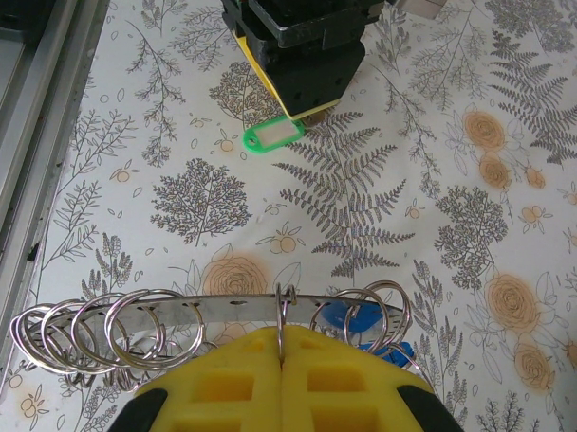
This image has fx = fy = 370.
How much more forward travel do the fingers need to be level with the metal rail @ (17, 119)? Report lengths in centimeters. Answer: 17.2 cm
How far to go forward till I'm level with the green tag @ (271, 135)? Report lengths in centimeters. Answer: 19.7 cm
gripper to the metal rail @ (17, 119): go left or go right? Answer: left
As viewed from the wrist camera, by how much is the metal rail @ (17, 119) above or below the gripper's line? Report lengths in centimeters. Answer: 2.1 cm up
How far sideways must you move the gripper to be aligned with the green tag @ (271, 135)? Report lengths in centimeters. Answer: 0.3 cm to the left
